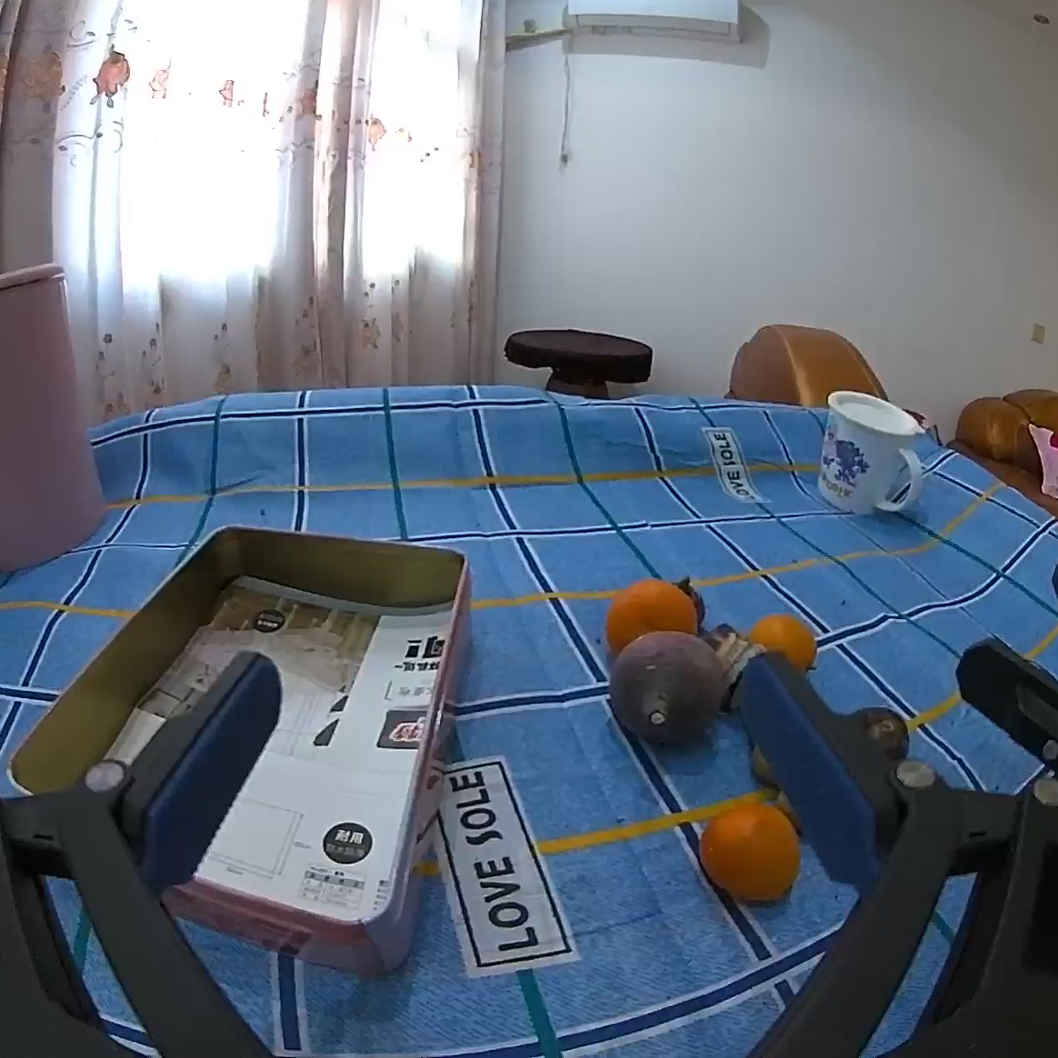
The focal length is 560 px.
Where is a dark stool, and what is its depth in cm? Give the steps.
Location: (582, 362)
Endpoints: (506, 353), (650, 372)
Size in pixels = √((650 - 506)² + (372 - 353)²) = 145 px
Actual size ≈ 58.1 cm
Depth = focal length · actual size / size in pixels = 560 · 58.1 / 145 = 224.4 cm
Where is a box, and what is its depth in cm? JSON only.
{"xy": [304, 871], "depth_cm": 15.6}
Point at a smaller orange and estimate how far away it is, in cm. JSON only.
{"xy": [749, 846], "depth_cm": 14.8}
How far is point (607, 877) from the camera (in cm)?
16.4
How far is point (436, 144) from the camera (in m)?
1.84
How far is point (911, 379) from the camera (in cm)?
212.5
